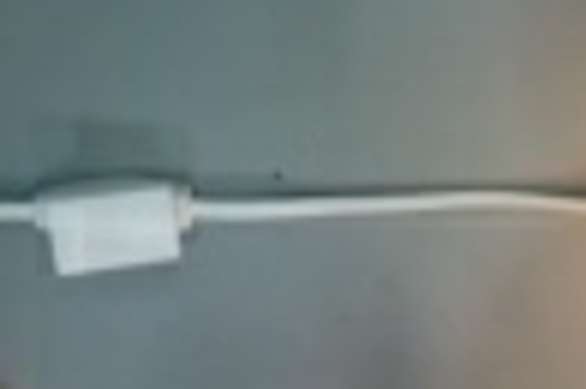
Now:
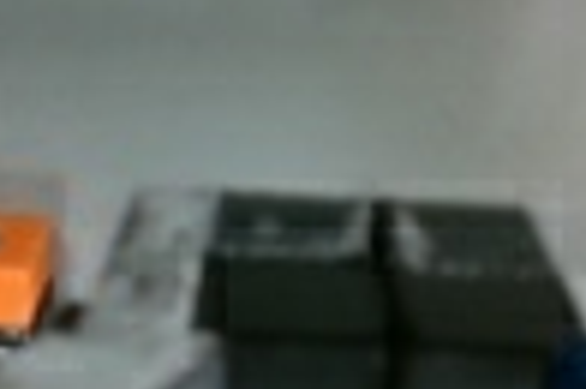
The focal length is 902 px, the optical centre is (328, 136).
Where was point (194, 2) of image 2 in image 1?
[49, 305]
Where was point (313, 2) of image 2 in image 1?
[99, 299]
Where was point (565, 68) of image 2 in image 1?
[215, 312]
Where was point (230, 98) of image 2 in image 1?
[72, 342]
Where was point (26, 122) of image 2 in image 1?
out of view
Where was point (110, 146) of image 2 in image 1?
[24, 369]
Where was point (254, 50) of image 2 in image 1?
[78, 321]
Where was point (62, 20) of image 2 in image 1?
out of view
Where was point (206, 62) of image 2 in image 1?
[59, 329]
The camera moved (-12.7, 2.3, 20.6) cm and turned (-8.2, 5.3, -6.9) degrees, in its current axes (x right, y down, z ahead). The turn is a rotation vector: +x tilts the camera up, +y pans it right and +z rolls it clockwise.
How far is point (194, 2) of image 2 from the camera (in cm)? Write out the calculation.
Same point in image 1: (49, 305)
Lens distortion: small
Corrected for the turn = (49, 305) rotated by (8.2, -5.3, 6.9) degrees = (-52, 137)
Parallax in x = -52 - 194 = -246 px
Pixels from centre = -52 - 328 = -380 px
Depth = (focal length · move right - pixels from centre · move ahead) / parallax = (902 · (-12.7) - (-380) · 20.6) / (-246) = (-11455.4 - (-7828)) / (-246) = -3627.4 / (-246) = 14.7 cm
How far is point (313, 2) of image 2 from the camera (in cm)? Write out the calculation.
Same point in image 1: (99, 299)
Lens distortion: small
Corrected for the turn = (99, 299) rotated by (8.2, -5.3, 6.9) degrees = (1, 137)
Parallax in x = 1 - 313 = -312 px
Pixels from centre = 1 - 328 = -327 px
Depth = (focal length · move right - pixels from centre · move ahead) / parallax = (902 · (-12.7) - (-327) · 20.6) / (-312) = (-11455.4 - (-6736.2)) / (-312) = -4719.2 / (-312) = 15.1 cm
